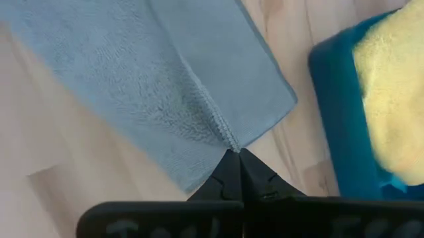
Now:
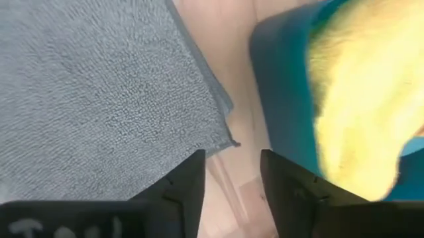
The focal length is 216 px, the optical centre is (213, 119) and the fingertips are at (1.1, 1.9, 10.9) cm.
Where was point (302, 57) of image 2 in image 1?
[350, 59]
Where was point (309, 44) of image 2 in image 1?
[353, 48]
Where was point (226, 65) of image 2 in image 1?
[293, 71]
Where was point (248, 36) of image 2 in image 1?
[307, 53]
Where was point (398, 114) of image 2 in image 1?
out of view
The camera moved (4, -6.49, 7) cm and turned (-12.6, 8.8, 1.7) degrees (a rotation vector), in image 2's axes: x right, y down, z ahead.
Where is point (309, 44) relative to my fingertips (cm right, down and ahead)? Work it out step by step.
Same point in image 1: (353, 48)
Lens distortion: small
With the camera's turn undone = (353, 48) rotated by (12.6, -8.8, -1.7) degrees = (318, -5)
Disparity in y = -5 - 44 = -49 px
Pixels from centre = -5 - 119 = -124 px
Depth = (focal length * move down - pixels from centre * move ahead) / disparity = (216 * (-6.49) - (-124) * 7) / (-49) = (-1401.84 - (-868)) / (-49) = -533.84 / (-49) = 10.9 cm
Right of the camera = (x - centre x) * depth / focal length = (309 - 213) * 10.9 / 216 = 4.8 cm
Down from the camera = (y - centre y) * depth / focal length = (44 - 119) * 10.9 / 216 = -3.8 cm
Offset = (right, down, depth) - fingertips = (4.8, -3.8, 10.9) - (1.1, 1.9, 10.9) = (3.7, -5.7, 0.0) cm
Between the fingers? no
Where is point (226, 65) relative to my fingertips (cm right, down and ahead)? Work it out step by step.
Same point in image 1: (293, 71)
Lens distortion: small
With the camera's turn undone = (293, 71) rotated by (12.6, -8.8, -1.7) degrees = (259, 19)
Disparity in y = 19 - 65 = -46 px
Pixels from centre = 19 - 119 = -100 px
Depth = (focal length * move down - pixels from centre * move ahead) / disparity = (216 * (-6.49) - (-100) * 7) / (-46) = (-1401.84 - (-700)) / (-46) = -701.84 / (-46) = 15.3 cm
Right of the camera = (x - centre x) * depth / focal length = (226 - 213) * 15.3 / 216 = 0.9 cm
Down from the camera = (y - centre y) * depth / focal length = (65 - 119) * 15.3 / 216 = -3.8 cm
Offset = (right, down, depth) - fingertips = (0.9, -3.8, 15.3) - (1.1, 1.9, 10.9) = (-0.2, -5.7, 4.4) cm
Between the fingers? no
